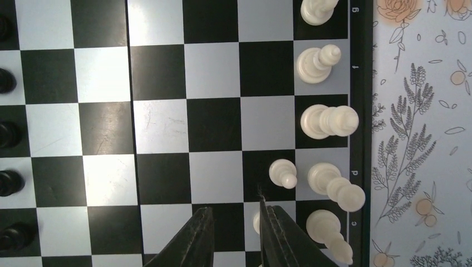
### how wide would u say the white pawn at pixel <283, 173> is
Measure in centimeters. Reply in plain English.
To fit around the white pawn at pixel <283, 173>, the fingers should spread 1.6 cm.

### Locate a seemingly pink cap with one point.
I'd need a view that shows the seemingly pink cap, and this one doesn't.

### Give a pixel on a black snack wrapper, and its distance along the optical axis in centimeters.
I don't see any black snack wrapper in this image.

